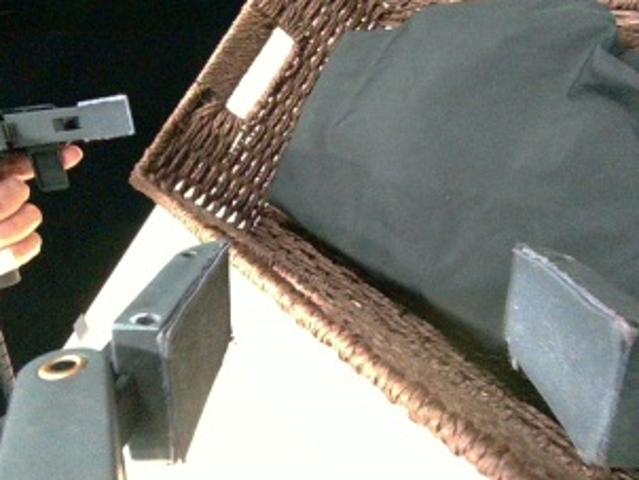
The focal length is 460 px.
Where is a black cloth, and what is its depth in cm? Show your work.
Position in the image: (496, 132)
Opposite edges: (469, 330), (611, 16)
Apparent size = sqrt((611 - 469)^2 + (330 - 16)^2) = 345 px
True size ≈ 15.6 cm
Depth = focal length * true size / apparent size = 460 * 15.6 / 345 = 20.8 cm
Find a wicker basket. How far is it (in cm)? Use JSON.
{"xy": [204, 172], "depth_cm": 36.8}
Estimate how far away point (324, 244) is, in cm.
32.1
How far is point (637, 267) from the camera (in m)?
0.163
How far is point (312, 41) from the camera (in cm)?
39.1
